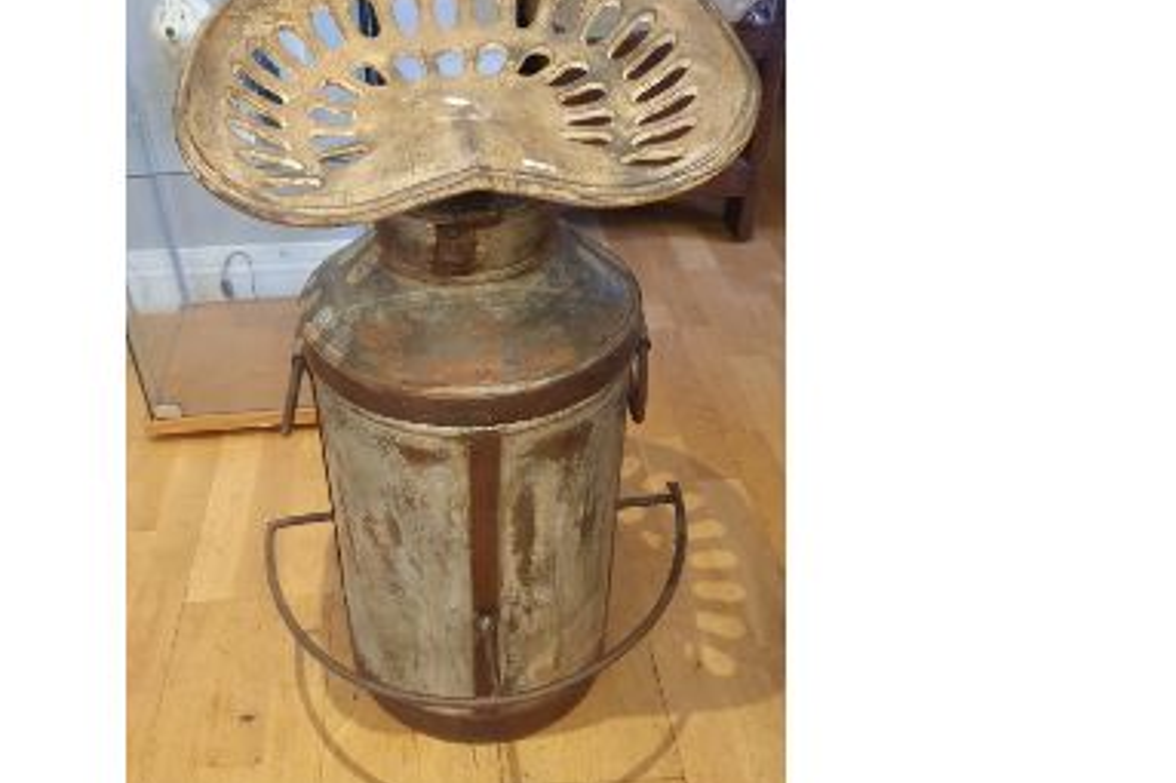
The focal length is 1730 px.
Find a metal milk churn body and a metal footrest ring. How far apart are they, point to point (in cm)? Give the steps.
Metal milk churn body: at (474, 449), depth ≈ 145.0 cm
Metal footrest ring: at (483, 698), depth ≈ 157.3 cm
Offset in the image plane ≈ 23.1 cm
Depth offset = 157.3 - 145.0 = 12.3 cm
Distance = √(offset in the image plane² + depth offset²) = √(23.1² + 12.3²) = 26.2 cm
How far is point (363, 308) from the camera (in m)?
1.483
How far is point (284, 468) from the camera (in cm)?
215.0
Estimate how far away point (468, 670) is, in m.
1.640
